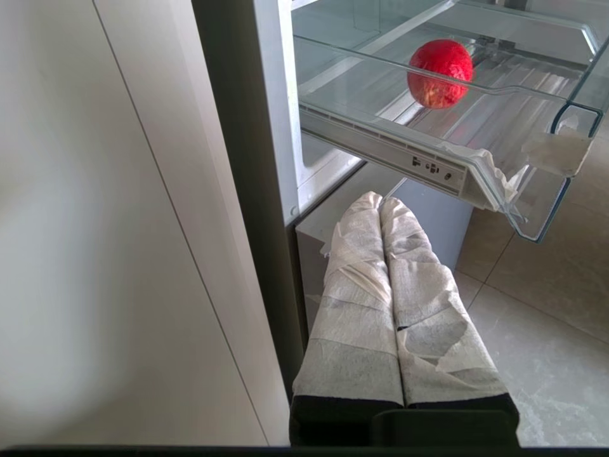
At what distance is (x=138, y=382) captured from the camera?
0.39 metres

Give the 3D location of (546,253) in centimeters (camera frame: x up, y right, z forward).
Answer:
(-8.7, 85.1, 137.9)

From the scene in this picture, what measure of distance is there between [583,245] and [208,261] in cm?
147.1

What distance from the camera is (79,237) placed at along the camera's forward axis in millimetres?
287

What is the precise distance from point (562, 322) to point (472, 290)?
0.921 feet

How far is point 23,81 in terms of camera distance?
226mm

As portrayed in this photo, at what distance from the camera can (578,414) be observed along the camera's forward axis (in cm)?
100.4

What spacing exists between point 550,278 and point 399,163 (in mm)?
1179

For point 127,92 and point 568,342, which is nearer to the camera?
point 127,92

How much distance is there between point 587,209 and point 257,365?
151.9 cm

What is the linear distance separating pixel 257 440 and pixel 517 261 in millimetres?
1082

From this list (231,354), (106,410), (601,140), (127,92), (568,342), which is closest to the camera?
(127,92)

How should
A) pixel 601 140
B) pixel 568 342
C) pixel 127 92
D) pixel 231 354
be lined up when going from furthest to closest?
pixel 601 140
pixel 568 342
pixel 231 354
pixel 127 92

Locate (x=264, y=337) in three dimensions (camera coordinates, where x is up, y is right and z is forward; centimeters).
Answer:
(-14.7, -5.4, 56.1)

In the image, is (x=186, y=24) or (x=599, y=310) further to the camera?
(x=599, y=310)

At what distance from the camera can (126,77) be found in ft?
0.88

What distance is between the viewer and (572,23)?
604mm

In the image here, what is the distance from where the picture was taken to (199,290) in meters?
0.41

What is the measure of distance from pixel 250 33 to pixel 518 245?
1.37 meters

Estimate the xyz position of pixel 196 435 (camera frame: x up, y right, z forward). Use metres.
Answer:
(-0.259, -0.134, 0.525)

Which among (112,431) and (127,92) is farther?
(112,431)

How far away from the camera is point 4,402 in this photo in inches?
11.53

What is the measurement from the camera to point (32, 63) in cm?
22.6
